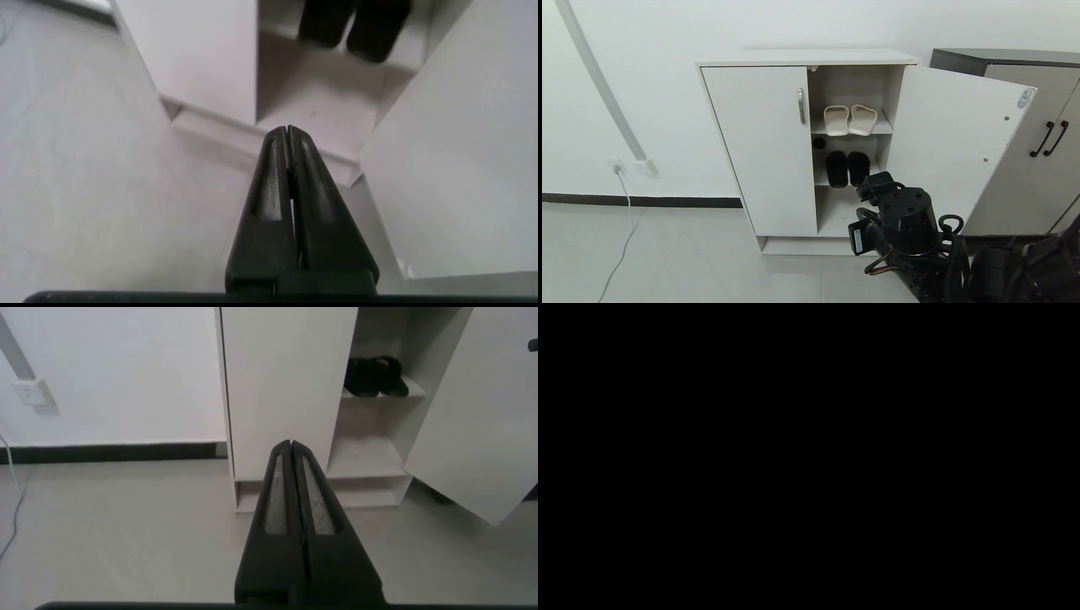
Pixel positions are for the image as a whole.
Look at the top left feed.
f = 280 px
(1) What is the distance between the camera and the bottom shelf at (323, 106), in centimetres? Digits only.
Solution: 72.4
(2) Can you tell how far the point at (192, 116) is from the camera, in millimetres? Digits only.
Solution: 840
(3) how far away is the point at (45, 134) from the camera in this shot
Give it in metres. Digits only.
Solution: 0.848
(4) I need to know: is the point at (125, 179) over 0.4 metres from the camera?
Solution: Yep
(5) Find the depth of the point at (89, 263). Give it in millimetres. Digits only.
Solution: 717
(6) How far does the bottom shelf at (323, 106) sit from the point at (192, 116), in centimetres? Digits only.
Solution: 39.3
